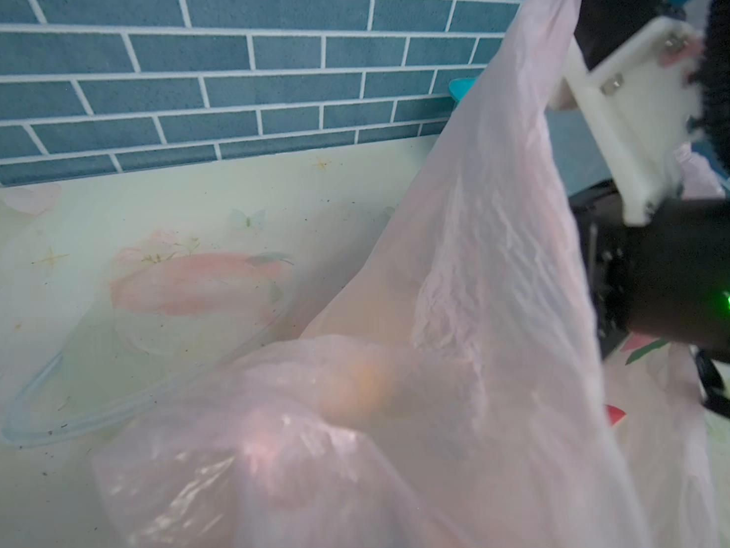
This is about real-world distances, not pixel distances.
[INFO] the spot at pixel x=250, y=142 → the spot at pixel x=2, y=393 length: 14.9 inches
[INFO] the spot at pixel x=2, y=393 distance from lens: 11.3 inches
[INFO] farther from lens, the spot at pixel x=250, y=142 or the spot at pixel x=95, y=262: the spot at pixel x=250, y=142
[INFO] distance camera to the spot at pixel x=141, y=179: 17.5 inches
